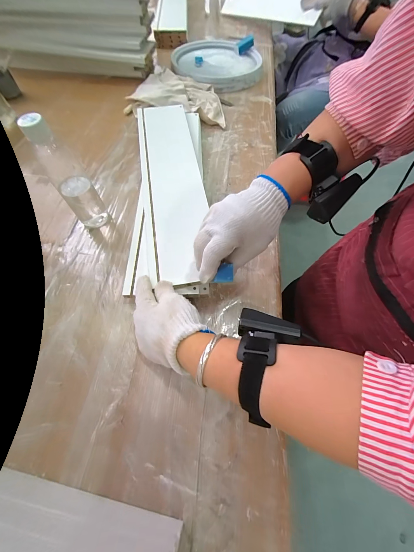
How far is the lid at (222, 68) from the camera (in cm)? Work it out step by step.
Edge pixels: (171, 65), (262, 65)
Physical size ≈ 30.7 cm
Size in the image = 262 - 171 = 91 px
Focal length ≈ 230 px
Depth = focal length · physical size / size in the image = 230 · 30.7 / 91 = 77.6 cm
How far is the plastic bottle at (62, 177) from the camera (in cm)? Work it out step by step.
Edge pixels: (23, 114), (103, 225)
Physical size ≈ 23.1 cm
Size in the image = √((103 - 23)² + (225 - 114)²) = 137 px
Depth = focal length · physical size / size in the image = 230 · 23.1 / 137 = 38.8 cm
